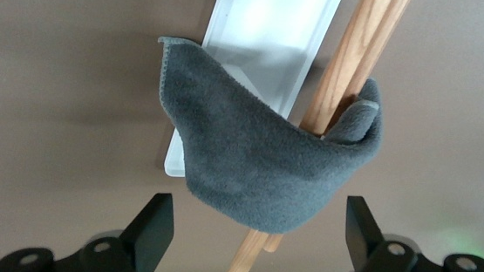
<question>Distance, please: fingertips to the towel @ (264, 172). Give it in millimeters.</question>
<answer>32 mm</answer>
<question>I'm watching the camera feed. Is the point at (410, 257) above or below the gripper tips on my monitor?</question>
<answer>below</answer>
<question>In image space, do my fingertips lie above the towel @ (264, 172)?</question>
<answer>no</answer>
